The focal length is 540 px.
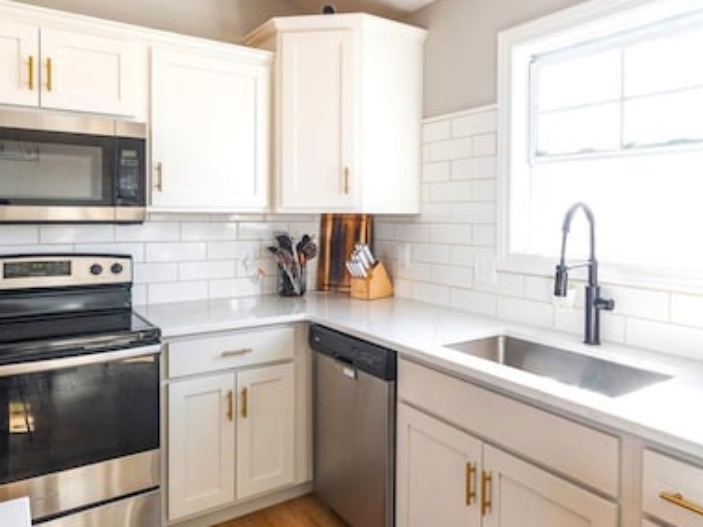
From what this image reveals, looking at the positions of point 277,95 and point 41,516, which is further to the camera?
point 277,95

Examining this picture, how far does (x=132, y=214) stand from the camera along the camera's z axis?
2.22 metres

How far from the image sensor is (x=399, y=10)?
2.75 m

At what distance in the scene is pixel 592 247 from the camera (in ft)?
5.95

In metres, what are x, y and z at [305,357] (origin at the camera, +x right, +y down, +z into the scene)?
(-0.20, 0.41, 2.48)

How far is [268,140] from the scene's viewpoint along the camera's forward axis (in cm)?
262

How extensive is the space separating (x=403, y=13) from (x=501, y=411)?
213 centimetres

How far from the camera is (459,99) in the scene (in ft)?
8.18

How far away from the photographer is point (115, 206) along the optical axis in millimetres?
2190

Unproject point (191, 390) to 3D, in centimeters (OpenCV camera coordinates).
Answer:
(-63, 50, 224)

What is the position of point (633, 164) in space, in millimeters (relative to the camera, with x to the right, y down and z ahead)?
(1038, -366, 1907)

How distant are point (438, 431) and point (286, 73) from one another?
1.73m

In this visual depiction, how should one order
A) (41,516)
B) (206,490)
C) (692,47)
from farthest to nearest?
(206,490), (41,516), (692,47)

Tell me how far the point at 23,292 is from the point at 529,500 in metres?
2.05

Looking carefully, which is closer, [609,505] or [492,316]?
[609,505]

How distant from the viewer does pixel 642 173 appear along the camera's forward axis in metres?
1.88

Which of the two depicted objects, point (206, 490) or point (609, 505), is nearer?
point (609, 505)

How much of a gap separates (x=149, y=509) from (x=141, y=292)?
0.94 m

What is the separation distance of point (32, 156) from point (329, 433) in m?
1.59

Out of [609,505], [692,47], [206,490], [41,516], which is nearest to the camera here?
[609,505]

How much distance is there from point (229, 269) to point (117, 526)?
1.21m

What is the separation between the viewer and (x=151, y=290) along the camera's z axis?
265cm

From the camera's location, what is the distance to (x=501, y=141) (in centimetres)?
226
